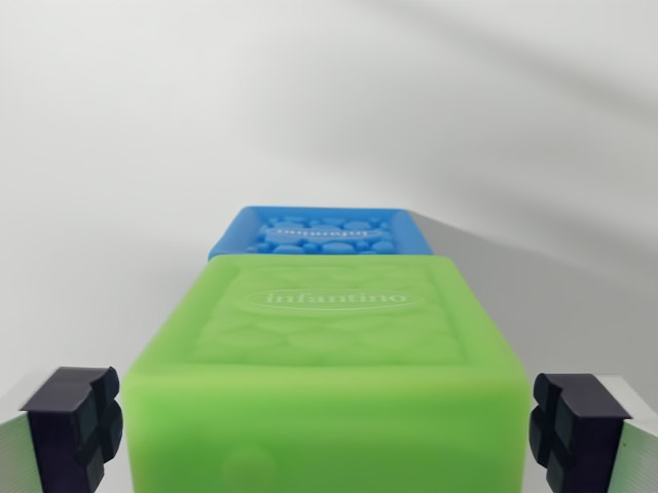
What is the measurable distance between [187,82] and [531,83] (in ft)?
0.33

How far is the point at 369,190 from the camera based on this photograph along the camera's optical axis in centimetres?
16.3

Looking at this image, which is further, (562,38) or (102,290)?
(102,290)

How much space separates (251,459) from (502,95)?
0.13 meters

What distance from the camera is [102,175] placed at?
0.16m

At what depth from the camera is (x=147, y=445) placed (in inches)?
2.68

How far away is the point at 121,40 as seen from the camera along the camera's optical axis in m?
0.15

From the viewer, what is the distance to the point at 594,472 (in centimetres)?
9.4

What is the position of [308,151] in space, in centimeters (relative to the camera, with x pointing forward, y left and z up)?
(16.0, 0.9, 3.0)

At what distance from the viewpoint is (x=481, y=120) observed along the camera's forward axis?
0.16 meters

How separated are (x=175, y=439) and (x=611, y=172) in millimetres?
149

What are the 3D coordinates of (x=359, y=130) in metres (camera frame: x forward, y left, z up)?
(0.158, -0.007, 0.036)

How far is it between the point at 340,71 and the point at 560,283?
9.8 centimetres

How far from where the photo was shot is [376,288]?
98 mm

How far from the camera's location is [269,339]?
0.256ft

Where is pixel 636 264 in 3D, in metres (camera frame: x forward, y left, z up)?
(0.170, -0.097, -0.005)

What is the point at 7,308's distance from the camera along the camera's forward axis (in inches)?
6.83

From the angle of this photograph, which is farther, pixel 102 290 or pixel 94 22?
pixel 102 290
